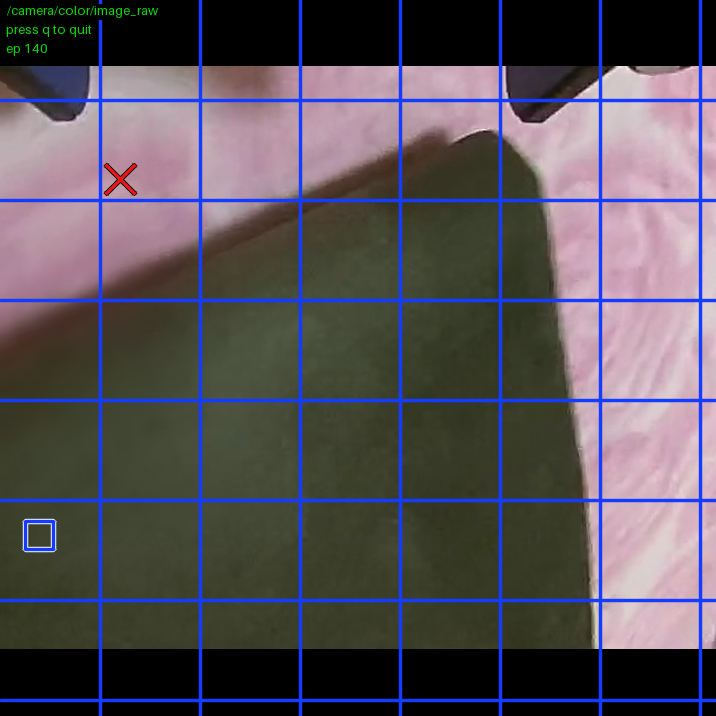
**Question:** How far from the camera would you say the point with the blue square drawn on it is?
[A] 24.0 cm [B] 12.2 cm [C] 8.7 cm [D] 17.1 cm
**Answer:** D

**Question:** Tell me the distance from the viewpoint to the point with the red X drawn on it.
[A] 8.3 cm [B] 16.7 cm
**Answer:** B

